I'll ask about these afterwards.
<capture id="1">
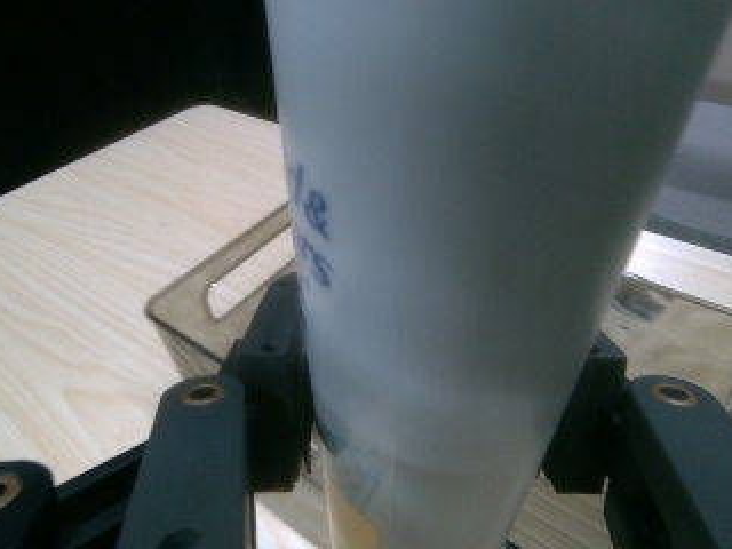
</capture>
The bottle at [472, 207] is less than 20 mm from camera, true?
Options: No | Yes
No
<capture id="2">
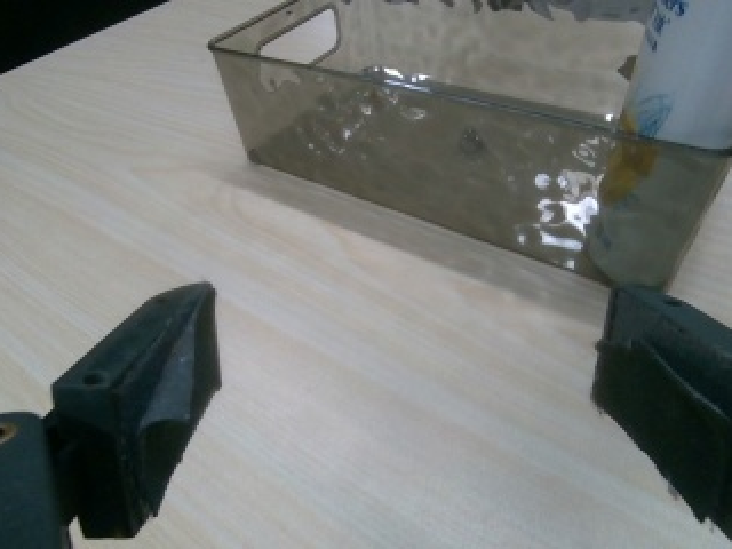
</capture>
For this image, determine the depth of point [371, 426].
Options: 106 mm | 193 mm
193 mm
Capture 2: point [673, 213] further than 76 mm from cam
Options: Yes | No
Yes
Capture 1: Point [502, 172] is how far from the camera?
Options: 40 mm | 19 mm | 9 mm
40 mm
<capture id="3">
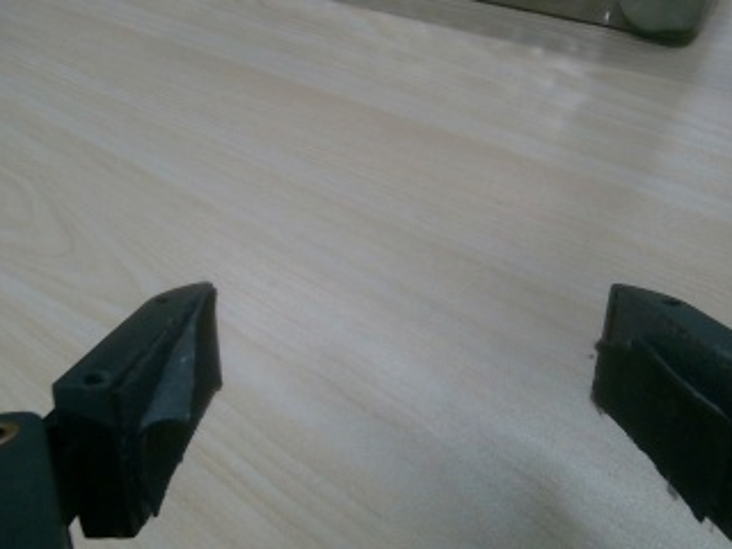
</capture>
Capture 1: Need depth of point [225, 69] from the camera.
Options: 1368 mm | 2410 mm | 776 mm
1368 mm
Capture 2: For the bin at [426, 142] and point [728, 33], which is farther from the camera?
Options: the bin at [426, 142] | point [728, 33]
the bin at [426, 142]
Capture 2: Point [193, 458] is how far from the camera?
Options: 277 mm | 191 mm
191 mm
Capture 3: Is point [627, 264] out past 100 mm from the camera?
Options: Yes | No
Yes
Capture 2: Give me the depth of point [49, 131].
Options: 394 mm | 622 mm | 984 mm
394 mm
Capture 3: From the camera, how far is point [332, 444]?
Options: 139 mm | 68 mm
139 mm
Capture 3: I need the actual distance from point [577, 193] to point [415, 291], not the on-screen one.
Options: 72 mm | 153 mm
72 mm
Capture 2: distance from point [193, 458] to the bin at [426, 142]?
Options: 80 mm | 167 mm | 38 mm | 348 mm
167 mm
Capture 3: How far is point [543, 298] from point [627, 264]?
31 mm
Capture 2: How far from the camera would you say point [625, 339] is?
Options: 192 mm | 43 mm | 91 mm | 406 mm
91 mm
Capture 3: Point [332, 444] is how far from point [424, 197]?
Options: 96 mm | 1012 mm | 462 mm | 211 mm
96 mm
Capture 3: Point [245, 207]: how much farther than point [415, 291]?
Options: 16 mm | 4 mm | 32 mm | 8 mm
32 mm
